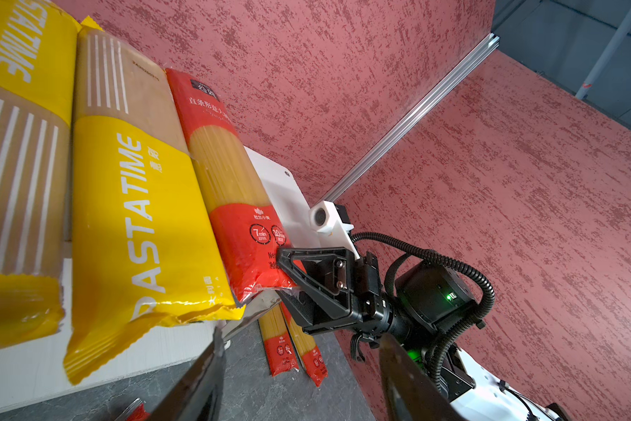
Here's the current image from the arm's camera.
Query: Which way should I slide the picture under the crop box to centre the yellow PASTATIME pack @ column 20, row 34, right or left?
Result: right
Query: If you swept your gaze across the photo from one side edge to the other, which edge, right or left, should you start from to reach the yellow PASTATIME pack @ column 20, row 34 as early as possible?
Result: left
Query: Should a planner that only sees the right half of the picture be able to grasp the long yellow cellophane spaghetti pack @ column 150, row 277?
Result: no
